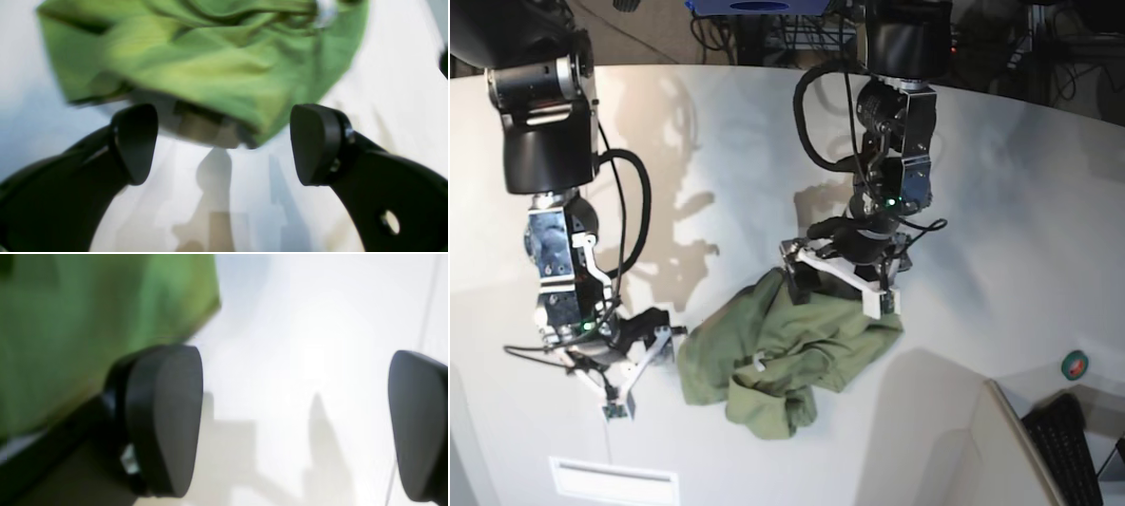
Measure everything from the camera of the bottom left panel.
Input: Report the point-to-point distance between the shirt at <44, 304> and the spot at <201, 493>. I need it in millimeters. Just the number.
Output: 142
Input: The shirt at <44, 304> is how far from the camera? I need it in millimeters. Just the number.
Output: 224
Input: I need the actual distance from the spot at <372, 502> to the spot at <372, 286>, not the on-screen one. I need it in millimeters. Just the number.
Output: 139
